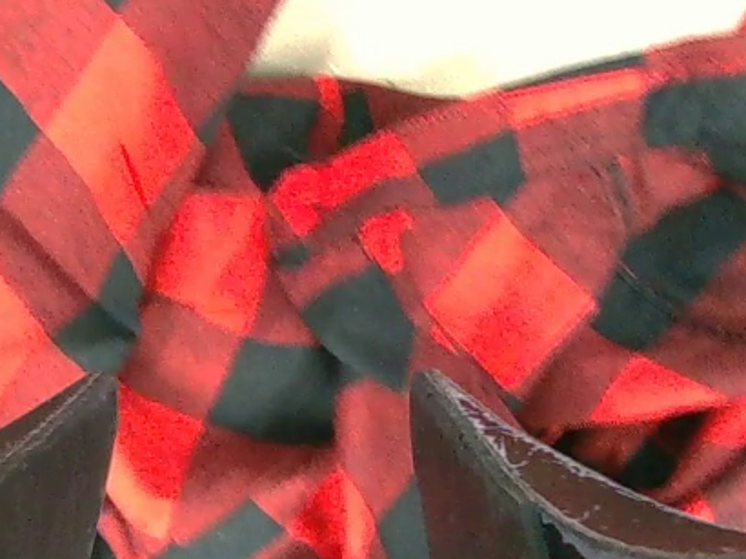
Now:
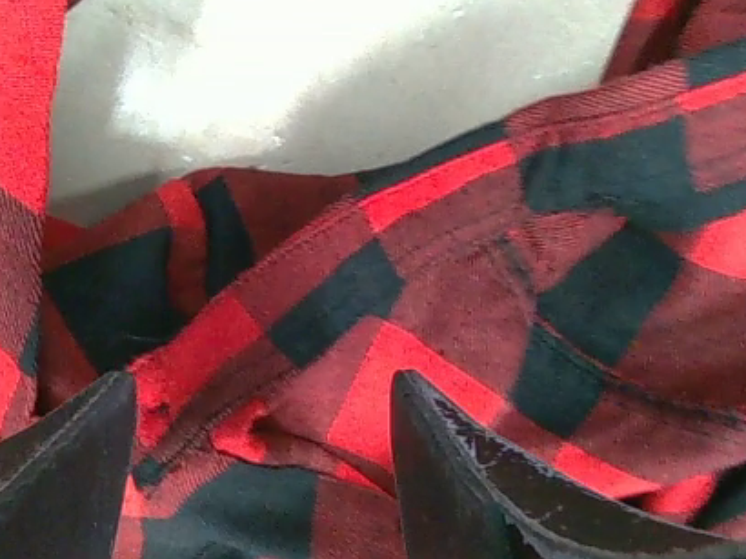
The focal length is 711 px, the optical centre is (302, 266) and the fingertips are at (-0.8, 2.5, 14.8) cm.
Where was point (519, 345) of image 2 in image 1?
[611, 258]
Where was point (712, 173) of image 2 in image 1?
out of view
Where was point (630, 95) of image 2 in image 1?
out of view
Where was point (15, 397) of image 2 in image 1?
[175, 175]
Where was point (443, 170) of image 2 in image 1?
[581, 86]
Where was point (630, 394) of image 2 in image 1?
[700, 324]
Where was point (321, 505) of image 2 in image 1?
[415, 354]
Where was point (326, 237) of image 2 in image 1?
[474, 114]
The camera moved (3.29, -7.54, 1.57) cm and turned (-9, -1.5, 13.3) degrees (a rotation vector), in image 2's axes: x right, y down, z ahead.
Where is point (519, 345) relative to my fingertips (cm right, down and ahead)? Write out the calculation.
Same point in image 1: (611, 258)
Lens distortion: small
Corrected for the turn = (611, 258) rotated by (9, 1.5, -13.3) degrees = (617, 69)
Parallax in y = 69 - 345 = -276 px
Pixels from centre = 69 - 266 = -197 px
Depth = (focal length * move down - pixels from centre * move ahead) / parallax = (711 * (-7.54) - (-197) * 1.57) / (-276) = (-5360.94 - (-309.29)) / (-276) = -5051.65 / (-276) = 18.3 cm
Right of the camera = (x - centre x) * depth / focal length = (519 - 302) * 18.3 / 711 = 5.6 cm
Down from the camera = (y - centre y) * depth / focal length = (345 - 266) * 18.3 / 711 = 2.0 cm
Offset = (right, down, depth) - fingertips = (5.6, 2.0, 18.3) - (-0.8, 2.5, 14.8) = (6.4, -0.5, 3.5) cm
Between the fingers? no
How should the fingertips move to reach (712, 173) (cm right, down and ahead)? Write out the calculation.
Same point in image 1: out of view, so can't triangulate
Depth ~ 15.4 cm
Right of the camera = (x - centre x) * depth / focal length = (712 - 302) * 15.4 / 711 = 8.9 cm
Down from the camera = (y - centre y) * depth / focal length = (173 - 266) * 15.4 / 711 = -2.0 cm
Offset = (right, down, depth) - fingertips = (8.9, -2.0, 15.4) - (-0.8, 2.5, 14.8) = (9.7, -4.5, 0.6) cm
Between the fingers? no
